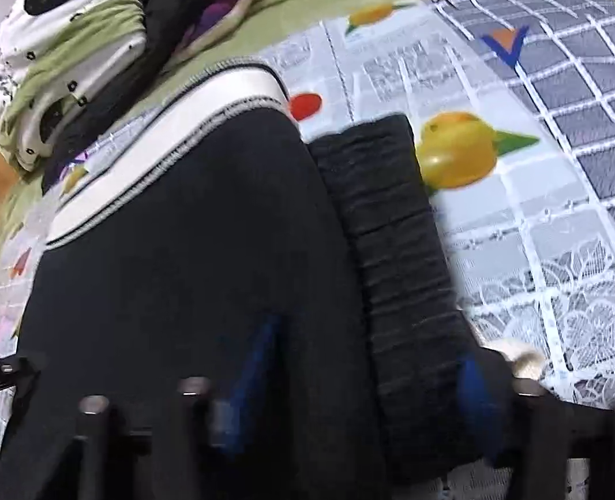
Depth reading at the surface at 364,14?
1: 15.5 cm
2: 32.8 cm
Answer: 2
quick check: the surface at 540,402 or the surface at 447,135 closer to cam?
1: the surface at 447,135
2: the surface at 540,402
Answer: 2
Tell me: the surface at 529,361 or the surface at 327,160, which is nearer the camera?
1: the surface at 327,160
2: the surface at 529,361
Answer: 2
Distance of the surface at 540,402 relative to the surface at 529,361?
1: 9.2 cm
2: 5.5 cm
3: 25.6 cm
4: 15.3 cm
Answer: 2
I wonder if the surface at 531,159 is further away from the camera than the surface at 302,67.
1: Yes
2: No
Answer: 2
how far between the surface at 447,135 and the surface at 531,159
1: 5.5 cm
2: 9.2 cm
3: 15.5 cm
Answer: 1
